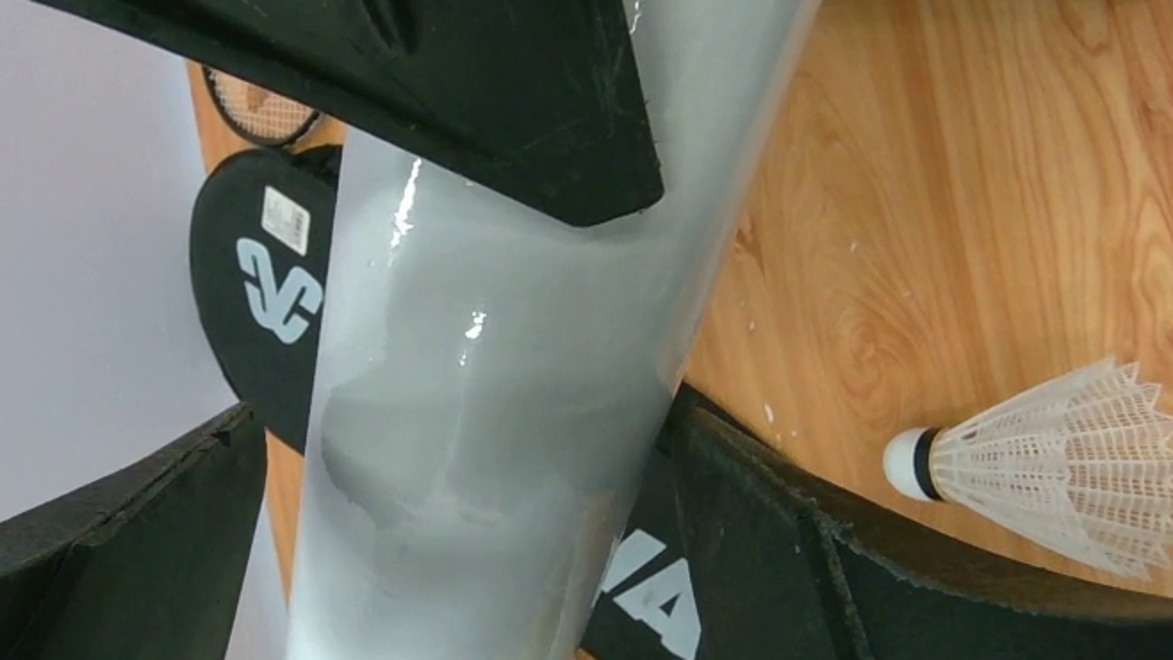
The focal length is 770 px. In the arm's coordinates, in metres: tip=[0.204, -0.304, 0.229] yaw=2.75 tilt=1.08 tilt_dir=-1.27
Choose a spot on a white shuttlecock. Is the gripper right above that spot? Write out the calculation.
White shuttlecock: at (1063, 466)
Going straight down, the gripper lands at: (468, 422)
Error right in the picture ~ 0.063 m
Error up in the picture ~ -0.027 m
Picture right, in the arm's axes = (cos(yaw), sin(yaw)) = (cos(2.75), sin(2.75)) = (-0.924, 0.382)
Picture up, in the arm's axes = (-sin(yaw), cos(yaw)) = (-0.382, -0.924)
Move = error right * picture right + error up * picture up = 0.063 * (-0.924, 0.382) + (-0.027) * (-0.382, -0.924) = (-0.048, 0.049) m
New position = tip + move = (0.204, -0.304) + (-0.048, 0.049) = (0.156, -0.255) m
Distance to move = sqrt((-0.048)**2 + 0.049**2) = 0.069 m
Lined up (within 0.02 m)? 0.069 >= 0.02, so no
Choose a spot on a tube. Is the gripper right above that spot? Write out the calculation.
Tube: at (510, 320)
Going straight down, the gripper lands at: (468, 422)
Error right in the picture ~ 0.033 m
Error up in the picture ~ 0.025 m
Picture right, in the arm's axes = (cos(yaw), sin(yaw)) = (cos(2.75), sin(2.75)) = (-0.924, 0.382)
Picture up, in the arm's axes = (-sin(yaw), cos(yaw)) = (-0.382, -0.924)
Move = error right * picture right + error up * picture up = 0.033 * (-0.924, 0.382) + 0.025 * (-0.382, -0.924) = (-0.040, -0.010) m
New position = tip + move = (0.204, -0.304) + (-0.040, -0.010) = (0.164, -0.314) m
Distance to move = sqrt((-0.040)**2 + (-0.010)**2) = 0.041 m
Lined up (within 0.02 m)? 0.041 >= 0.02, so no
